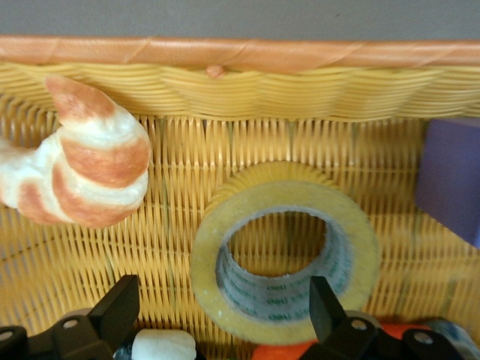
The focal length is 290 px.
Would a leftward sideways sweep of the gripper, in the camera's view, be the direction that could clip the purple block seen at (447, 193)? no
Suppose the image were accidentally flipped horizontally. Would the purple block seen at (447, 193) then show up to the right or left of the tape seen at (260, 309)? left
